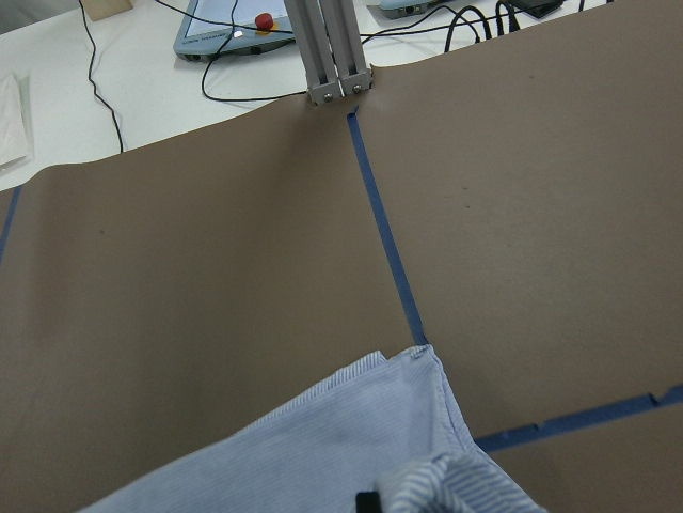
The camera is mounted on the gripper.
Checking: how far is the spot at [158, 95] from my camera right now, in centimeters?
Somewhere near 78 cm.

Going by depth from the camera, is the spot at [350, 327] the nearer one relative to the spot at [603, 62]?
yep

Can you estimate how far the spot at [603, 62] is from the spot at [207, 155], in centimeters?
Roughly 40 cm in a straight line.

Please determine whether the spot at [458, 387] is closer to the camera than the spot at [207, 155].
yep

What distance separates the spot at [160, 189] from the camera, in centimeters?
Somewhere near 50 cm.

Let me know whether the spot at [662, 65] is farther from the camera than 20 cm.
yep

